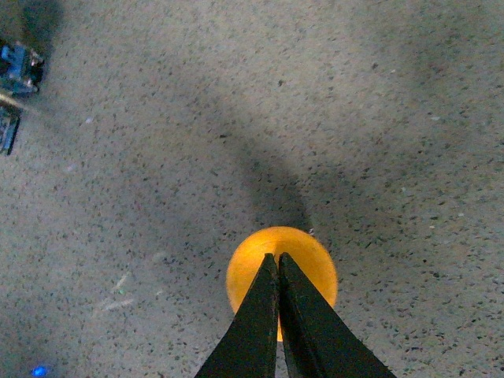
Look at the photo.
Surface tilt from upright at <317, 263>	67°
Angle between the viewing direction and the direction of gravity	17°
